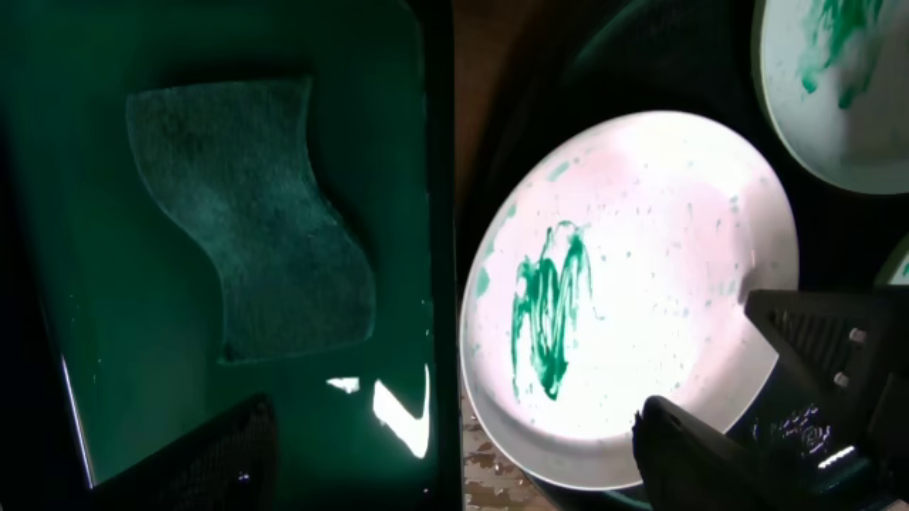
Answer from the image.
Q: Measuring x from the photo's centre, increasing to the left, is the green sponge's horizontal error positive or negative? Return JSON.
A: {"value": "positive"}
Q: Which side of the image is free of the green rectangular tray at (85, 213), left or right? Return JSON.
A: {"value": "right"}
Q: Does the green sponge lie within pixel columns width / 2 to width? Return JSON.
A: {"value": "no"}
